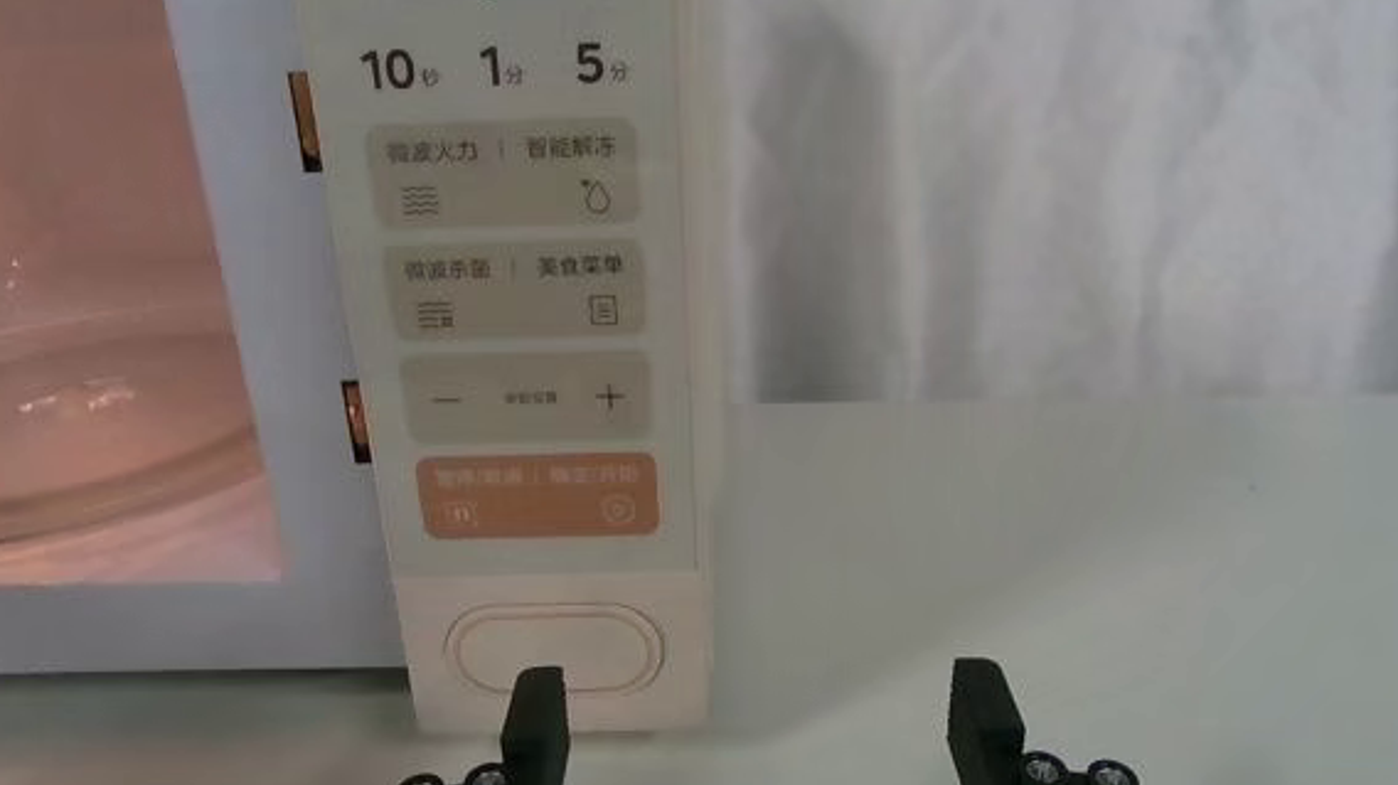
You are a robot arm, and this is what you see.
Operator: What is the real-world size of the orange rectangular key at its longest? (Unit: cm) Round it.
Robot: 6 centimeters.
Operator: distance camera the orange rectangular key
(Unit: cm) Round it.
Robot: 24 centimeters.
